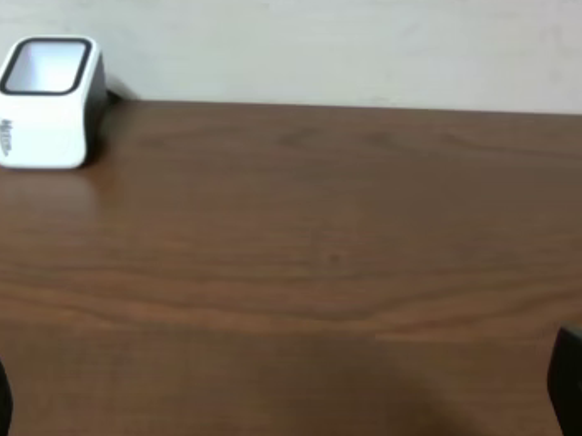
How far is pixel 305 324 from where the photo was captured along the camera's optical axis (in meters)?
0.331

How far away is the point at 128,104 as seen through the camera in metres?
0.584

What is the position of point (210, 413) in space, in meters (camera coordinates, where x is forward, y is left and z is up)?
(0.276, 0.041, -0.100)

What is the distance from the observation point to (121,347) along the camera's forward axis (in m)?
0.308

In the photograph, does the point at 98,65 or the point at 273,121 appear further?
the point at 273,121

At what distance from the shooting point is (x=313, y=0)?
1.752 feet

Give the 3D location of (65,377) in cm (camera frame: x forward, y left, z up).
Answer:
(28.9, 12.3, -8.7)

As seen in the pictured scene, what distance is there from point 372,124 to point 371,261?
229mm

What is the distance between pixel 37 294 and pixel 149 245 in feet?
0.270

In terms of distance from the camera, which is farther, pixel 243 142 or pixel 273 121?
pixel 273 121

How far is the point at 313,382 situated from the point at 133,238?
6.95 inches

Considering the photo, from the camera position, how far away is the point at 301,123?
566 mm

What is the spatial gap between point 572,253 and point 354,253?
0.161m

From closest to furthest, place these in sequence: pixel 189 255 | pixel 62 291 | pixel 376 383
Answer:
pixel 376 383, pixel 62 291, pixel 189 255

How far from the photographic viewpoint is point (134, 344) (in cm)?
31.0

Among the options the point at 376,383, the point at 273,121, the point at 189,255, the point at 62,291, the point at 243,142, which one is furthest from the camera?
the point at 273,121

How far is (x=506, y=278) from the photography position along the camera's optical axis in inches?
14.79

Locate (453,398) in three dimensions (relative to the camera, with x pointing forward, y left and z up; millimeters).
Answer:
(292, -86, -95)

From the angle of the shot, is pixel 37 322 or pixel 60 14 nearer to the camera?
pixel 37 322

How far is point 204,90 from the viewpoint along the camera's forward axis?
0.590 m

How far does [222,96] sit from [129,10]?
13.2 cm

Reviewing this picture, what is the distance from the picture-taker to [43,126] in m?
0.438

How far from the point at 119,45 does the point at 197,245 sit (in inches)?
11.55
